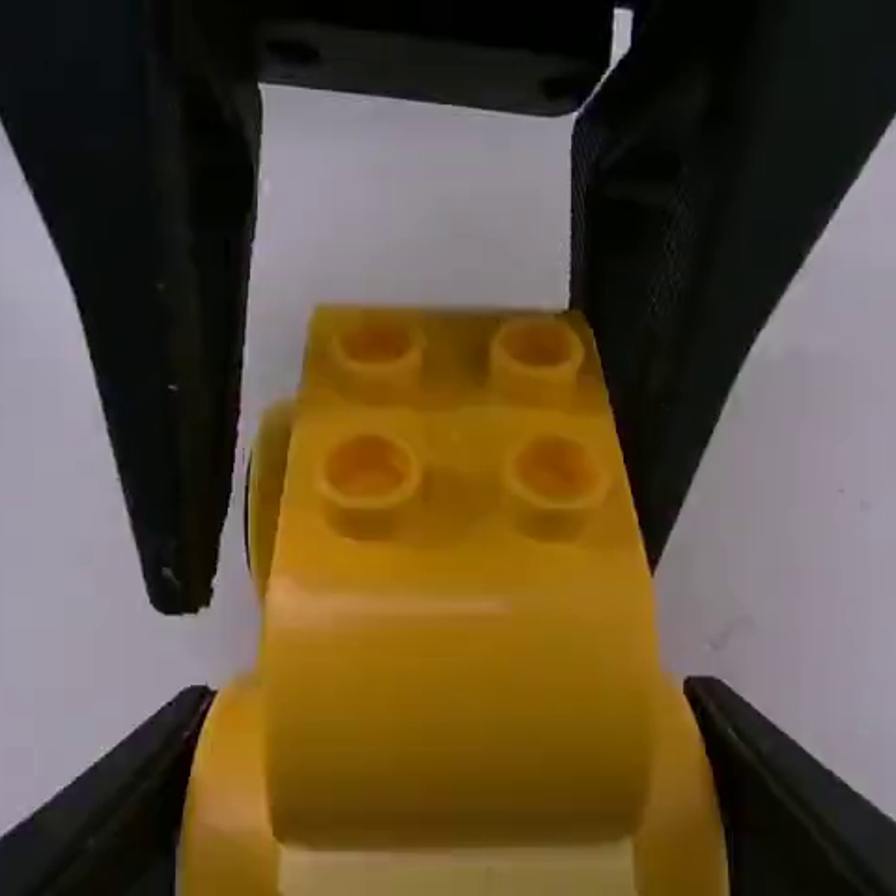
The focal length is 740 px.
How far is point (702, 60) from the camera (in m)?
0.07
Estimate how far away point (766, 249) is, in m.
0.07
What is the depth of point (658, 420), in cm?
7.8
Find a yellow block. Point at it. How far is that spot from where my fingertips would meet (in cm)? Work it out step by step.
Where the fingertips would meet: at (459, 724), depth ~ 9.5 cm
Yellow block: at (458, 661), depth ~ 6.1 cm
Forward = object depth - fingertip depth = 6.1 - 9.5 = -3.4 cm
Right of the fingertips ~ 0.0 cm
Down from the fingertips ~ -1.8 cm
Straight-line distance = sqrt(forward**2 + right**2 + down**2) = sqrt((-3.4)**2 + 0.0**2 + (-1.8)**2) = 3.8 cm
